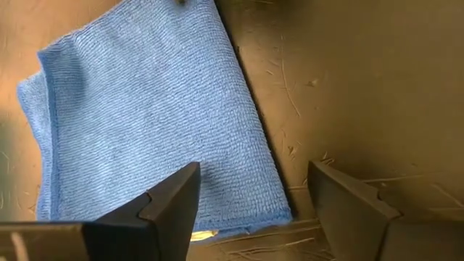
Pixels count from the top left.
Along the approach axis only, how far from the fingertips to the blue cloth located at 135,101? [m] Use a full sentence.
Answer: Projected onto the approach axis, the distance from the fingertips to the blue cloth located at 135,101 comes to 0.03 m.
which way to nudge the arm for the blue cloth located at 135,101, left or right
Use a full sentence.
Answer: With respect to the fingers, the blue cloth located at 135,101 is located on the left.
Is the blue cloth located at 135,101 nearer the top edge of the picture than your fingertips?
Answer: Yes.
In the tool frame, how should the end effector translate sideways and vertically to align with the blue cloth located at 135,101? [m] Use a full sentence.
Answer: The sideways and vertical offset from the gripper's axis to the blue cloth located at 135,101 is 0.06 m left and 0.03 m up.
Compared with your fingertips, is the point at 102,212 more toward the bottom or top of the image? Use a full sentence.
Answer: The point at 102,212 is nearer the bottom of the image than the fingertips.
